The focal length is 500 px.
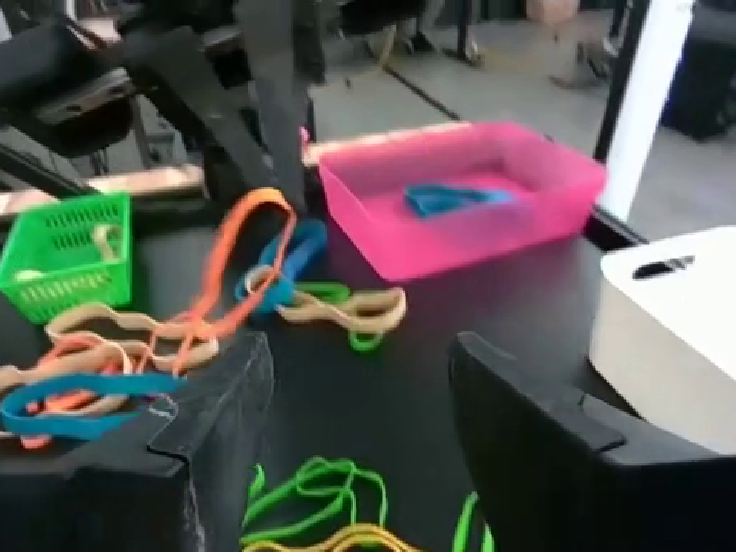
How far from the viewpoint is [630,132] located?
168.6 centimetres

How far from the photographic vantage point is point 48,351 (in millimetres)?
403

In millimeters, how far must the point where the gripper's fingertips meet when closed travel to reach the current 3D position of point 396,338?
309

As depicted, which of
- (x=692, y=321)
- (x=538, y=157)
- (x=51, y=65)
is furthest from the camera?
(x=538, y=157)

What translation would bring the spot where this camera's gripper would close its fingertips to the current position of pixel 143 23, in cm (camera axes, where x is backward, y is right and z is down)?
(-6.8, -8.4, -11.2)

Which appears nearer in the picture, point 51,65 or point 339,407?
point 51,65

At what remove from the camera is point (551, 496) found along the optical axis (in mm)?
71

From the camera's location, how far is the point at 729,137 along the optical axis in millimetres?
2866

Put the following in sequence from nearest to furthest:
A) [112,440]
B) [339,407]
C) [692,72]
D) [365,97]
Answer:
[112,440]
[339,407]
[692,72]
[365,97]

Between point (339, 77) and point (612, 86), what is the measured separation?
277.0 cm

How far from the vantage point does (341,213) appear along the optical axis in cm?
53.7

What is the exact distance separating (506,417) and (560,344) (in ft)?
1.17

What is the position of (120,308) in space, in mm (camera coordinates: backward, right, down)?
(-449, -233, 31)

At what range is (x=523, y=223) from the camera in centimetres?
49.6

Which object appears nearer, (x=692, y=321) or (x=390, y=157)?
(x=692, y=321)

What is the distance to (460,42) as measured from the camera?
4.31 meters

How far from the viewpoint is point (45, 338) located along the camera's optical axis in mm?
418

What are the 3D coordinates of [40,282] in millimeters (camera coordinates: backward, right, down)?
(-401, -280, 6)

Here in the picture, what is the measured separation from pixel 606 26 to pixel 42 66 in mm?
5039

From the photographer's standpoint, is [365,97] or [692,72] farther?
[365,97]

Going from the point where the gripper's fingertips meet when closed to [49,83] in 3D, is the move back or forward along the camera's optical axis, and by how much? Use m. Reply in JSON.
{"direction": "forward", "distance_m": 0.068}

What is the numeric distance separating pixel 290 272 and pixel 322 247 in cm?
6.7

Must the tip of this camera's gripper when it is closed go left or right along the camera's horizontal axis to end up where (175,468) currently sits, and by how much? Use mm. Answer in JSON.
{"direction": "left", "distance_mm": 21}

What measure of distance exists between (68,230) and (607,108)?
166.6 centimetres

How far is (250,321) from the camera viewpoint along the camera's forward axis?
0.44 metres

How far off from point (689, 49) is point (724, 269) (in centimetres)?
296.3

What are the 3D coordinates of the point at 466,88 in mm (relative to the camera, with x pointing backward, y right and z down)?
(-3644, 700, -1347)
